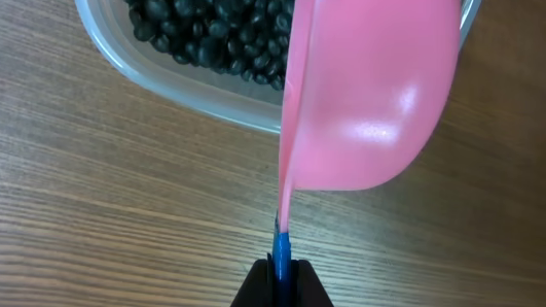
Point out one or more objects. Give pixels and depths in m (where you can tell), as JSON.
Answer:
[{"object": "pink scoop", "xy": [369, 83], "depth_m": 0.084}, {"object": "clear plastic tub", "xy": [165, 67]}]

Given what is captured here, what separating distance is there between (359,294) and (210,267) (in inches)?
5.55

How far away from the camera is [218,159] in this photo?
0.23m

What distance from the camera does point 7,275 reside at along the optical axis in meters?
0.24

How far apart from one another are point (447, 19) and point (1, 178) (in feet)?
0.83

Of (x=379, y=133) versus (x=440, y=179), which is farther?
(x=440, y=179)

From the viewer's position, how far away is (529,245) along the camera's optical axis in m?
0.32

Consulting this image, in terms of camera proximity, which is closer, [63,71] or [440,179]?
[63,71]

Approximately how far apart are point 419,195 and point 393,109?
8.34 inches

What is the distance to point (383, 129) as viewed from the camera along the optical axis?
3.49 inches

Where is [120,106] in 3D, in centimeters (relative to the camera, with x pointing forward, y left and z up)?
(20.7, 9.3, 2.9)

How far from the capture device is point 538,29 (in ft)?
0.77

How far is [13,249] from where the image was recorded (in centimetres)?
23.0

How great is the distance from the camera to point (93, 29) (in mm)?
123

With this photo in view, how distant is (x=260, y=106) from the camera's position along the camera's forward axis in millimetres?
151

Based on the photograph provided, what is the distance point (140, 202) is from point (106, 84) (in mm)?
81

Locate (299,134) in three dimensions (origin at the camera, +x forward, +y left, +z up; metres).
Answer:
(0.086, -0.007, 0.005)

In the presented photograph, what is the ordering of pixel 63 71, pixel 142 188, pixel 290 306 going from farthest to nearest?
pixel 142 188
pixel 63 71
pixel 290 306
